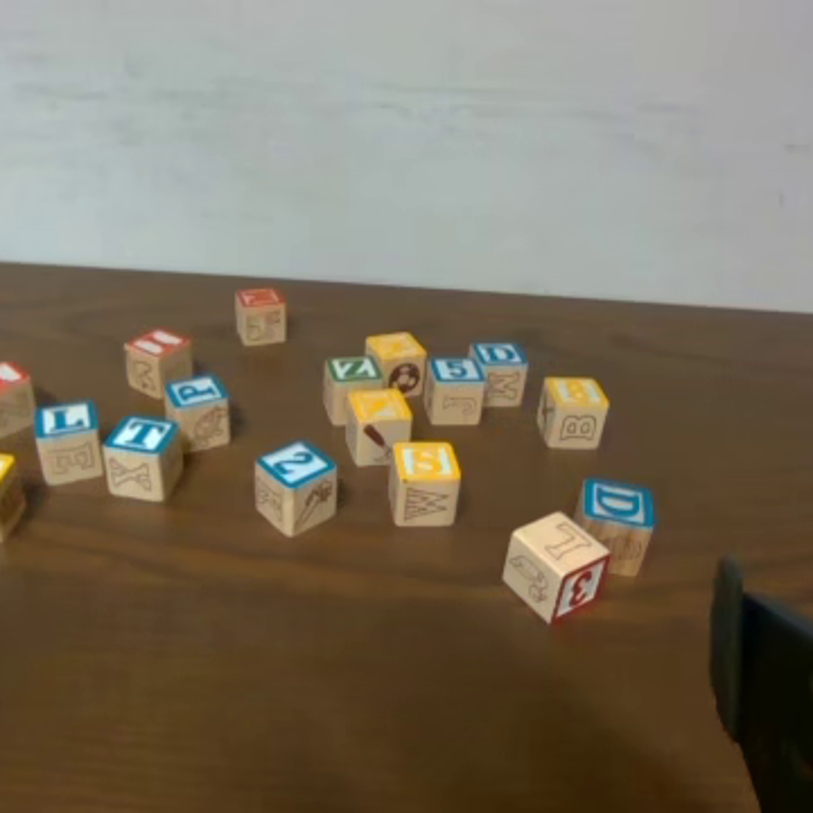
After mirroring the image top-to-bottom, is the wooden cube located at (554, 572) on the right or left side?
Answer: Right
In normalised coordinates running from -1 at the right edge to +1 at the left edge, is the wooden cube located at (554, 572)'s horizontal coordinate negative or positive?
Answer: Negative
